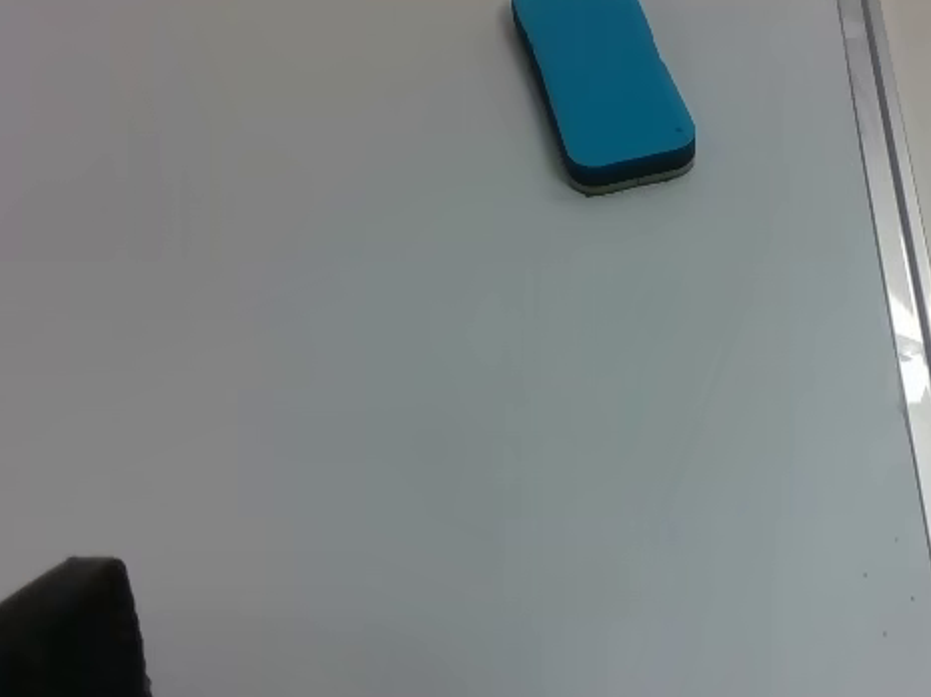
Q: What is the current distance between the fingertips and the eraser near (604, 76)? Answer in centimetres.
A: 39.9 centimetres
